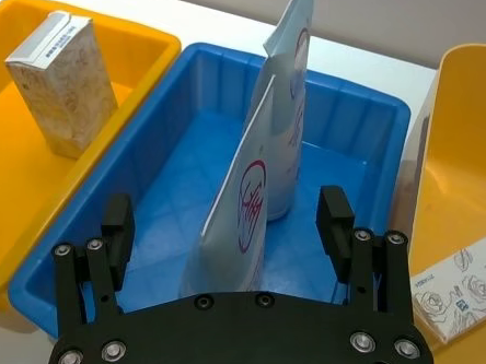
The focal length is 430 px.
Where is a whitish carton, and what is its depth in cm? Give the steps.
Position in the image: (61, 82)
Opposite edges: (26, 105), (105, 63)
Size in the image = √((105 − 26)² + (105 − 63)²) = 89 px
Actual size ≈ 6.4 cm
Depth = focal length × actual size ÷ size in the image = 430 × 6.4 ÷ 89 = 30.9 cm
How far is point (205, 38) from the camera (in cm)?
46.1
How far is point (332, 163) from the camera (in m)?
0.351
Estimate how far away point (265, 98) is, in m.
0.165
